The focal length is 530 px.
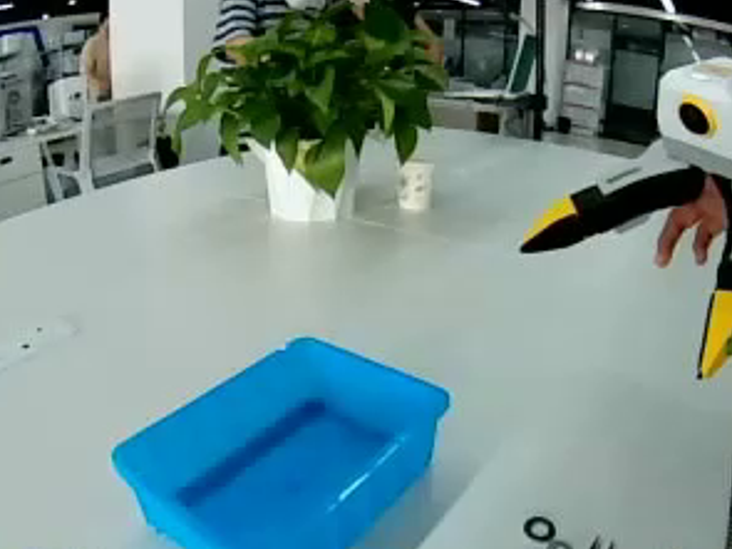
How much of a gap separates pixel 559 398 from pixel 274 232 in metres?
0.485

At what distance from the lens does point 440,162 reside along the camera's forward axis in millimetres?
1244

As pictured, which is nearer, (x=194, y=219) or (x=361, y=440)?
(x=361, y=440)

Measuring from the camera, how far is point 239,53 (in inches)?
27.96

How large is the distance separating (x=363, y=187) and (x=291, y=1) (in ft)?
2.783

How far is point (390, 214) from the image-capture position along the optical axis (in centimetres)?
82.1

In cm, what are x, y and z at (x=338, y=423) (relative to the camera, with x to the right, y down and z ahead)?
(-1.9, 10.3, 35.4)

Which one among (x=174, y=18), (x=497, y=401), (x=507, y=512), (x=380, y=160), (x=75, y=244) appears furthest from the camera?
(x=174, y=18)

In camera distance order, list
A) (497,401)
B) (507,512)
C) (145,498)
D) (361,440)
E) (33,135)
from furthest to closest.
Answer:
(33,135) > (497,401) > (361,440) > (507,512) > (145,498)

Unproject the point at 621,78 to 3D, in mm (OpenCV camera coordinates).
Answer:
(2982, -2390, 5373)

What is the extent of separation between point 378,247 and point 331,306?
0.594 ft

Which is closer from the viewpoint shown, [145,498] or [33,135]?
[145,498]

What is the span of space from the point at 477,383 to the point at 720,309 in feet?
0.695

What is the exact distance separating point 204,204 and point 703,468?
0.827 metres

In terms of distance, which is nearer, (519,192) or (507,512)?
(507,512)

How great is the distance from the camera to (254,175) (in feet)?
3.553

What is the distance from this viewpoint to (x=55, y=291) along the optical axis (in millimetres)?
558

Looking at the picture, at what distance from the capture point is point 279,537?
0.851 feet

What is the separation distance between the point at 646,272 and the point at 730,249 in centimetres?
42.7

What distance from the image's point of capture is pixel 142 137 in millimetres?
2543

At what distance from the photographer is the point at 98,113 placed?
2.281 metres

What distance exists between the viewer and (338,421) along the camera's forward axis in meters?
0.356

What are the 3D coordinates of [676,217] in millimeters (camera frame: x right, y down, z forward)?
(219, -45, 324)
